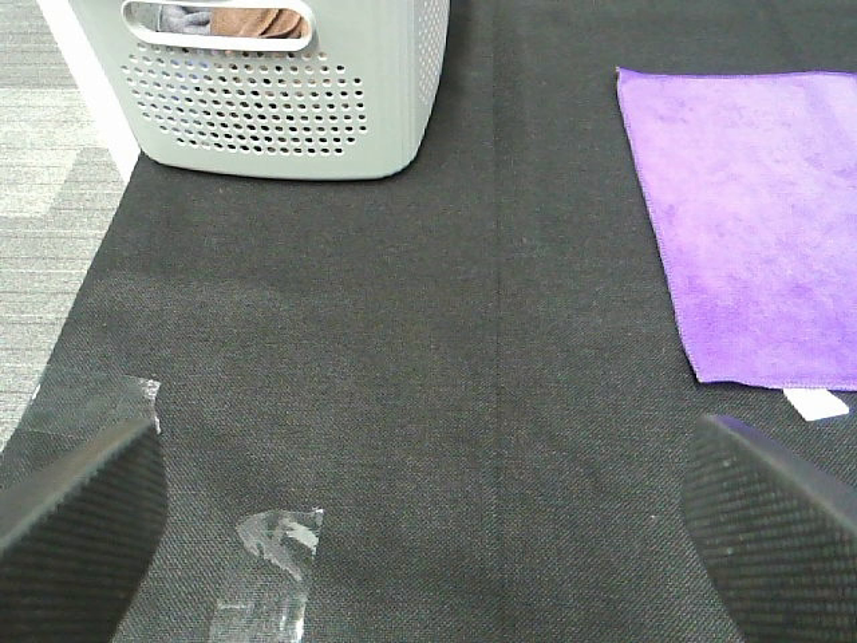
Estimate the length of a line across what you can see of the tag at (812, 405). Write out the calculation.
True size ≈ 2.9 cm
Endpoints: (792, 405), (845, 405)
Size in pixels = 845 − 792 = 53 px
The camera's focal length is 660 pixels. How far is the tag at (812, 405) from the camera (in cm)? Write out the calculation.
Distance = focal length × true size ÷ size in pixels = 660 × 2.9 ÷ 53 = 36.1 cm
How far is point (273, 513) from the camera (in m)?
0.335
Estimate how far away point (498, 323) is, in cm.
40.9
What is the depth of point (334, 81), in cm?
42.0
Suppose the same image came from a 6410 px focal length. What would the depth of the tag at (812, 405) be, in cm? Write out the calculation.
Distance = focal length × true size ÷ size in pixels = 6410 × 2.9 ÷ 53 = 350.7 cm
